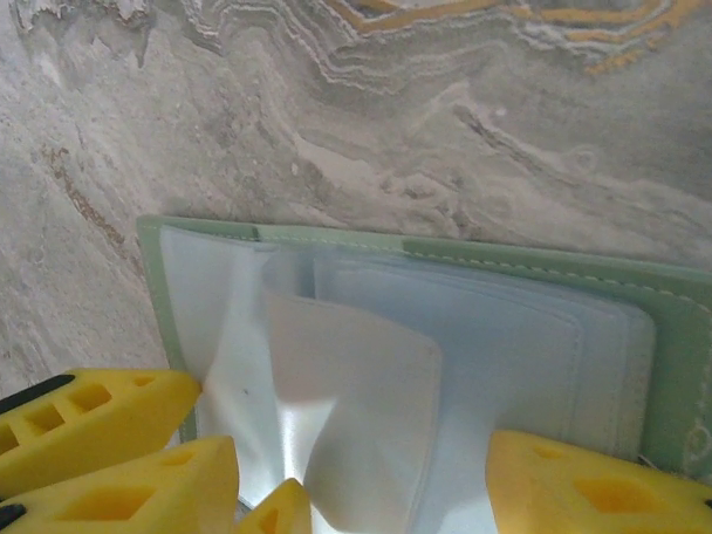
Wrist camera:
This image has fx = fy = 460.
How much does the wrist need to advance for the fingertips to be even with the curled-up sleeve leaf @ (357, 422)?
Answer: 2.0 centimeters
